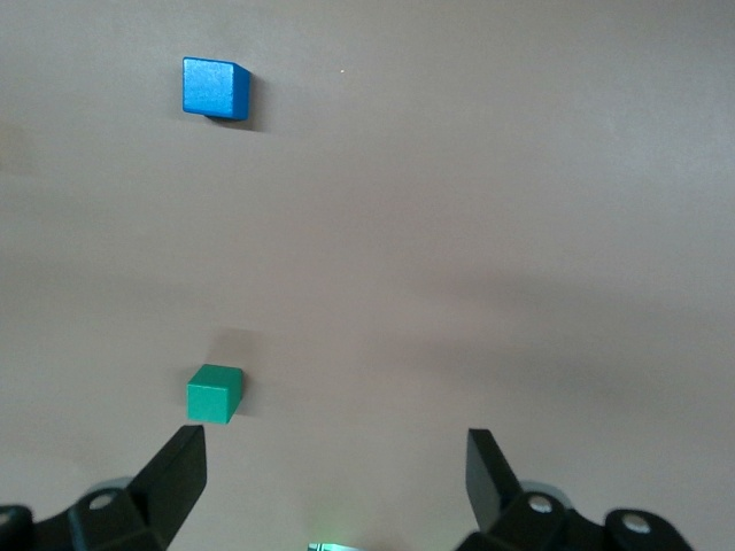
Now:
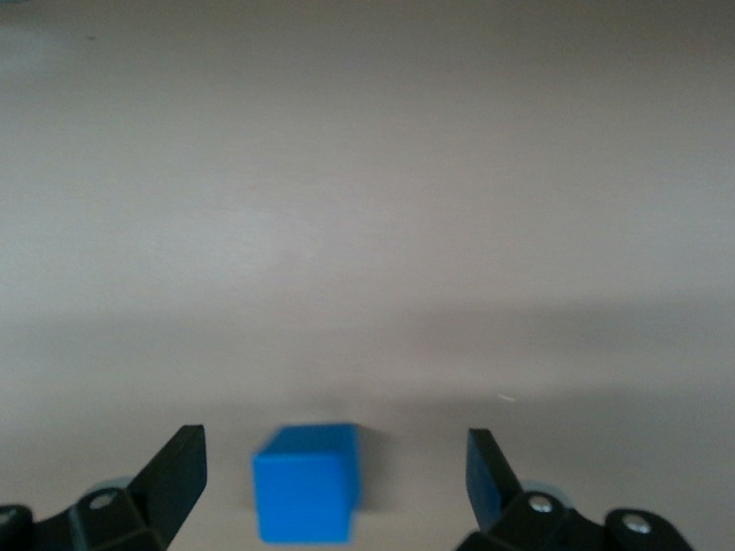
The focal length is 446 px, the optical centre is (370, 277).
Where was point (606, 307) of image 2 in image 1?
[402, 24]
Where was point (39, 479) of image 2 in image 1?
[34, 75]
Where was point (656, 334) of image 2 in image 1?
[425, 48]
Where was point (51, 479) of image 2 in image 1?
[42, 77]
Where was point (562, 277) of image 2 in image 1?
[380, 0]
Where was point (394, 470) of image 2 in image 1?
[264, 105]
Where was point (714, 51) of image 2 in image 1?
out of view
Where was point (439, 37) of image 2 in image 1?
out of view
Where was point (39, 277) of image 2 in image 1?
out of view
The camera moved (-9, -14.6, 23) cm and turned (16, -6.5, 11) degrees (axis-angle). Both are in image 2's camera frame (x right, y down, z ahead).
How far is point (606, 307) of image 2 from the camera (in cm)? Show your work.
In image 1: (402, 24)
Lens distortion: small
Corrected for the turn = (402, 24) rotated by (-16, 6.5, -11) degrees = (414, 162)
Shift in x = 414 − 606 = -192 px
Pixels from centre = 414 − 370 = 44 px
Depth = (focal length × move right − pixels from centre × move ahead) ÷ shift = (446 × (-9) − 44 × 23) ÷ (-192) = (-4014 − 1012) ÷ (-192) = -5026 ÷ (-192) = 26.2 cm
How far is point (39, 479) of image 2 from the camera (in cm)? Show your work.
In image 1: (34, 75)
Lens distortion: small
Corrected for the turn = (34, 75) rotated by (-16, 6.5, -11) degrees = (108, 273)
Shift in y = 273 − 479 = -206 px
Pixels from centre = 273 − 277 = -4 px
Depth = (focal length × move down − pixels from centre × move ahead) ÷ shift = (446 × (-14.6) − (-4) × 23) ÷ (-206) = (-6511.6 − (-92)) ÷ (-206) = -6419.6 ÷ (-206) = 31.2 cm
